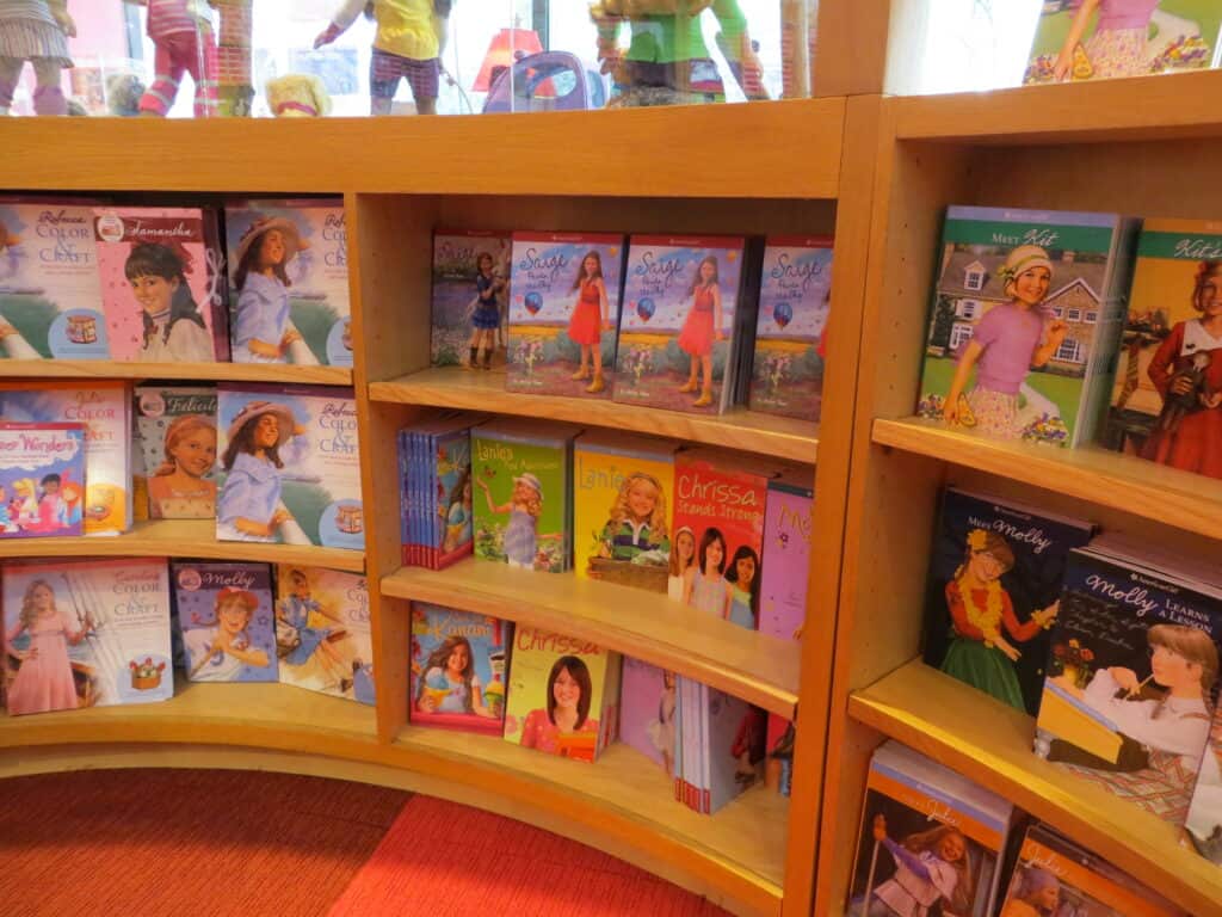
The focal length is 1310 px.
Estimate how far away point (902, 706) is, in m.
1.485
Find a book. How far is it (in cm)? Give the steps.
Position in the image: (1026, 321)
Edges: (995, 437), (1056, 211)
Size in pixels = √((1056 - 995)² + (437 - 211)²) = 234 px
True size ≈ 24.4 cm
Distance from the camera = focal length × true size / size in pixels = 1310 × 24.4 / 234 = 136.6 cm
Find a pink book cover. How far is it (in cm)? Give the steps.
Position in the image: (162, 284)
Edges: (139, 207), (187, 362)
Size in pixels = √((187 - 139)² + (362 - 207)²) = 162 px
True size ≈ 22.7 cm
Distance from the camera = focal length × true size / size in pixels = 1310 × 22.7 / 162 = 183.6 cm
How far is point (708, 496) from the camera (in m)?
1.717
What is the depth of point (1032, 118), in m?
1.260
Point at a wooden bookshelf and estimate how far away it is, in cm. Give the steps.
Position in the image: (616, 625)
Edges: (386, 577), (796, 672)
Size in pixels = √((796 - 386)² + (672 - 577)²) = 421 px
True size ≈ 55.5 cm
Distance from the camera = focal length × true size / size in pixels = 1310 × 55.5 / 421 = 172.7 cm
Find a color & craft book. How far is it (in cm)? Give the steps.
Position in the image: (289, 282)
Edges: (281, 199), (298, 364)
Size in pixels = √((298 - 281)² + (364 - 199)²) = 166 px
True size ≈ 22.9 cm
Distance from the camera = focal length × true size / size in pixels = 1310 × 22.9 / 166 = 180.7 cm
